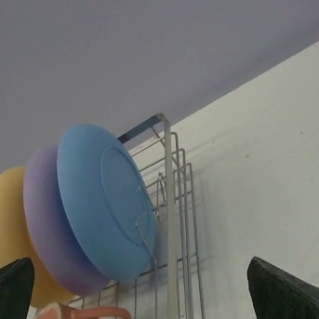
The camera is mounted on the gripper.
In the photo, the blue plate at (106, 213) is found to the left of the gripper.
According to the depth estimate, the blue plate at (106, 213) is 0.372 meters from the camera.
